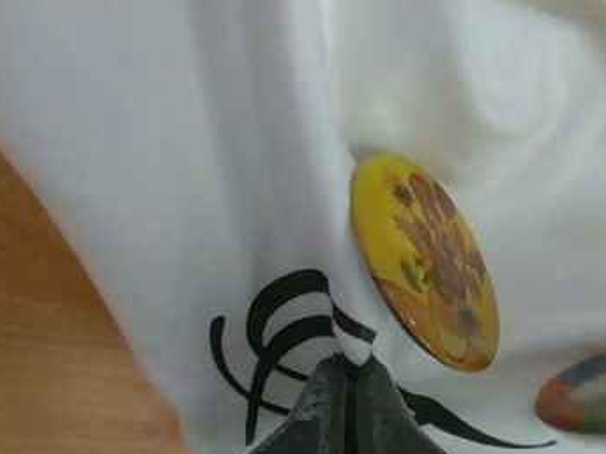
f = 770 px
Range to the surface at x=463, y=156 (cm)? 21 centimeters.
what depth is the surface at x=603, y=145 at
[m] 0.23 meters.
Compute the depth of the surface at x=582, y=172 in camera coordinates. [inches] 9 inches.
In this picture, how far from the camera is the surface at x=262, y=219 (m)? 0.16 meters.
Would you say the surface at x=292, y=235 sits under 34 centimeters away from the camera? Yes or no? Yes.
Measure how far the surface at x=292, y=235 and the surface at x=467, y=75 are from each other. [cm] 7 centimeters.
